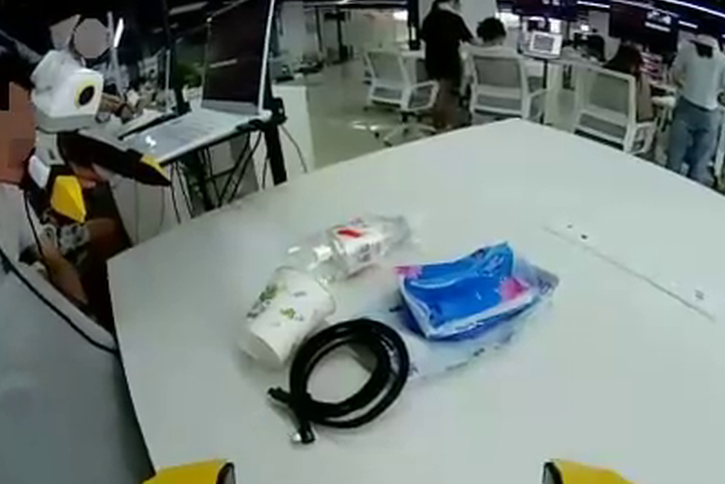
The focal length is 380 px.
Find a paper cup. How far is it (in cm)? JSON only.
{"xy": [294, 301], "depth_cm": 34.5}
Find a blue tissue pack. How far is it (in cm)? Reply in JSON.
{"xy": [459, 298], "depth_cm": 38.1}
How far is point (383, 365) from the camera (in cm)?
31.7
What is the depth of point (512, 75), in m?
2.411
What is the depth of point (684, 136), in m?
1.869
